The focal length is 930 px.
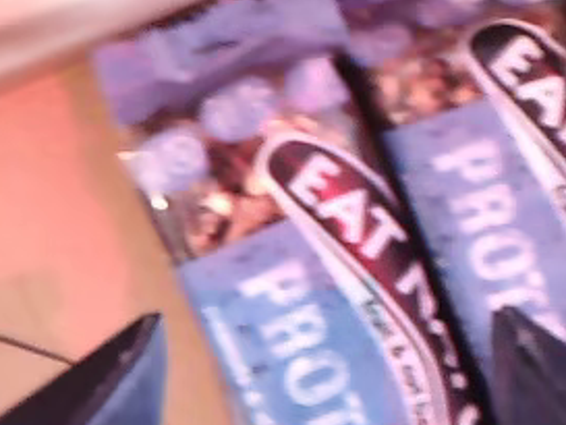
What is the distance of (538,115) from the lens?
169 mm

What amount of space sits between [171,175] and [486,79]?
0.060 meters

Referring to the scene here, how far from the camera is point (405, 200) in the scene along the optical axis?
0.172m

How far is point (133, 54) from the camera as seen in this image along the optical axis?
0.169 m

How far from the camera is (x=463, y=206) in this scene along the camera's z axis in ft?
0.558

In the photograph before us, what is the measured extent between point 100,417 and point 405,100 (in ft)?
0.287

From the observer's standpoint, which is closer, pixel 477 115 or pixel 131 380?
pixel 131 380

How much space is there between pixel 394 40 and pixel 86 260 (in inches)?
3.18

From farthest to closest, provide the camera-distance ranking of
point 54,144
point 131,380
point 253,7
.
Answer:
1. point 54,144
2. point 253,7
3. point 131,380

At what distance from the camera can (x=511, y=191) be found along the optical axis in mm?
169

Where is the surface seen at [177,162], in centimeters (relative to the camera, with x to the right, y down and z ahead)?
(-1.9, -0.9, 16.9)

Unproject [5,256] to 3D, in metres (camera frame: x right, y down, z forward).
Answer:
(-0.058, 0.009, 0.199)

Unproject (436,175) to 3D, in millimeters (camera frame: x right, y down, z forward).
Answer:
(28, -7, 170)

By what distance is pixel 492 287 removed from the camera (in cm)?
17.1

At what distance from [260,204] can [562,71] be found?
6.1 centimetres

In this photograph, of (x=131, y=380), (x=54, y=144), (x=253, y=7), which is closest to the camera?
(x=131, y=380)

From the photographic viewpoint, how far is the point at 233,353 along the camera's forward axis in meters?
0.170

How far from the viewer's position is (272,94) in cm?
16.8

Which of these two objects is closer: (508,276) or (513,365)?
(513,365)

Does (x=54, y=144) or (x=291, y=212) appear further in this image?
(x=54, y=144)

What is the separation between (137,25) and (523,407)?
91mm

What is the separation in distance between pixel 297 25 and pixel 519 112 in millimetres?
43

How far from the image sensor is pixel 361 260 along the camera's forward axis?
16.7 cm
